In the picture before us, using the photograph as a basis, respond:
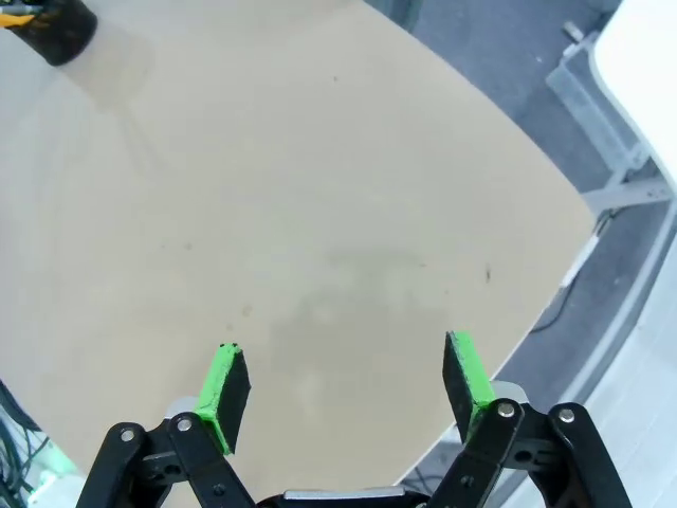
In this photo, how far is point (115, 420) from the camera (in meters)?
0.32

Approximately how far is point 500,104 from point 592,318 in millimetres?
903

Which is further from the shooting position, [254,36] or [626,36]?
[626,36]

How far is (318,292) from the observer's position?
33.7 cm

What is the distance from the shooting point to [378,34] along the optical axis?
1.120 ft

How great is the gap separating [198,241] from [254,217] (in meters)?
0.06

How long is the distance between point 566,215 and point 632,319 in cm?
137.9

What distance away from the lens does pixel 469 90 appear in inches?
13.66

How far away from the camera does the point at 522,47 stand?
4.123ft

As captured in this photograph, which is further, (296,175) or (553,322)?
(553,322)

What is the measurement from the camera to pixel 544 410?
1.29 meters

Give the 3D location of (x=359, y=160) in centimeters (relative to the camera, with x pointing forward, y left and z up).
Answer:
(34.0, -1.8, 9.2)

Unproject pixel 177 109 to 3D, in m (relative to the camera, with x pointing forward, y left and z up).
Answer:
(0.329, 0.157, 0.147)

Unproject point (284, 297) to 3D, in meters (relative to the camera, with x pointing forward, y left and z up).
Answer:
(0.335, 0.049, -0.032)

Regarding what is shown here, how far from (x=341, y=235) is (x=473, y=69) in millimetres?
1238

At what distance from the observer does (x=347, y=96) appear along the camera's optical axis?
33.9 cm

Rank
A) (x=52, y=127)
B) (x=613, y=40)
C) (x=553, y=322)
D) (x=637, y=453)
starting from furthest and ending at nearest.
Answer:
(x=553, y=322) > (x=637, y=453) > (x=613, y=40) > (x=52, y=127)

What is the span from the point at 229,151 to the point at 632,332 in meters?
1.64

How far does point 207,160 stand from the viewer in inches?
13.04

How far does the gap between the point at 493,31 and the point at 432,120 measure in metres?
1.30

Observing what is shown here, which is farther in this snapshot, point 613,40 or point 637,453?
point 637,453

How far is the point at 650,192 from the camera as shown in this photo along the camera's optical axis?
1.770 ft

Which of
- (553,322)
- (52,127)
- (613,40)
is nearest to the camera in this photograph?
(52,127)
